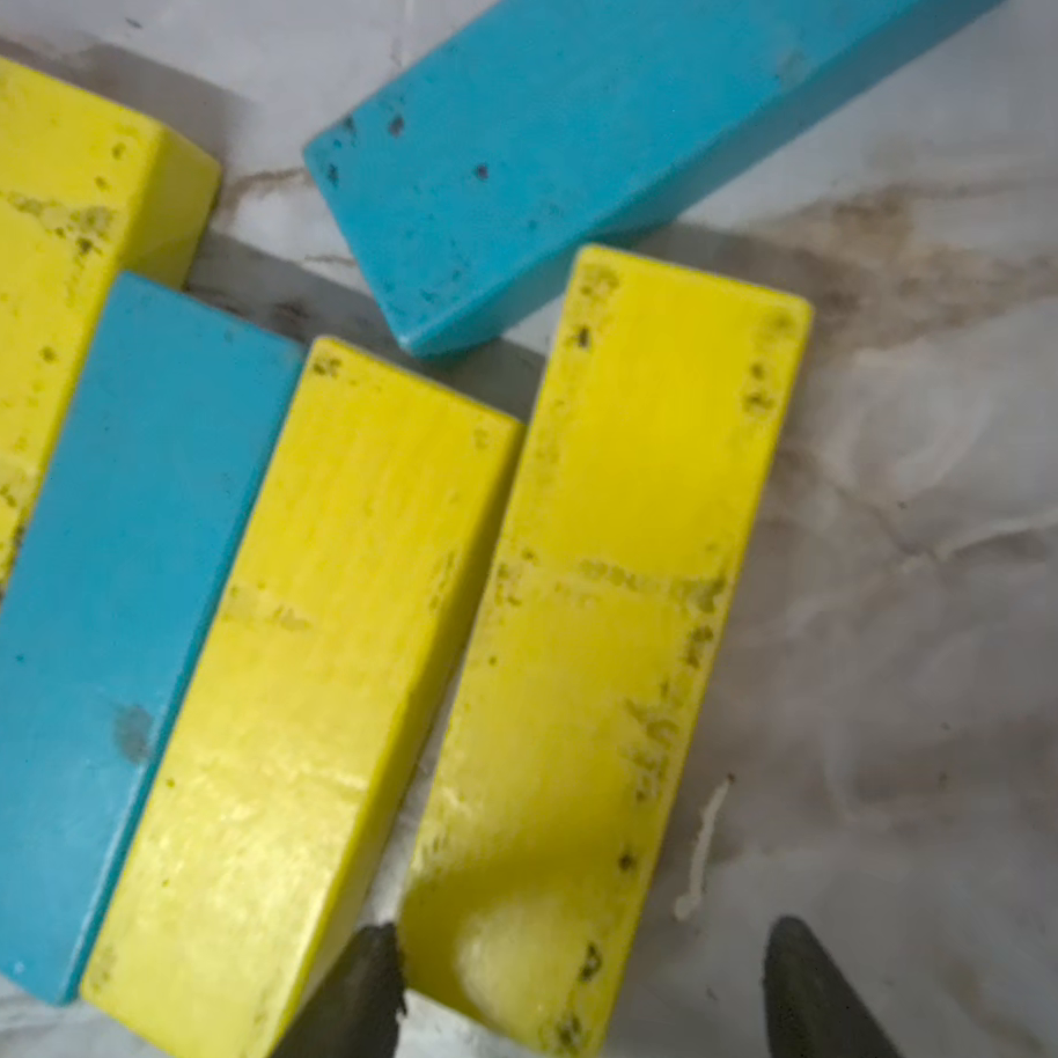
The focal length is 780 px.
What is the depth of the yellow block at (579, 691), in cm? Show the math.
Actual size ~ 9.0 cm
Edge pixels: (485, 1026), (698, 272)
Size in the image = sqrt((698 - 485)**2 + (1026 - 272)**2) = 784 px
Distance = focal length * actual size / size in the image = 780 * 9.0 / 784 = 9.0 cm
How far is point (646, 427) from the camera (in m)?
0.094
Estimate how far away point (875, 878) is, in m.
0.102
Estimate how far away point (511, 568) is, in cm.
9.7
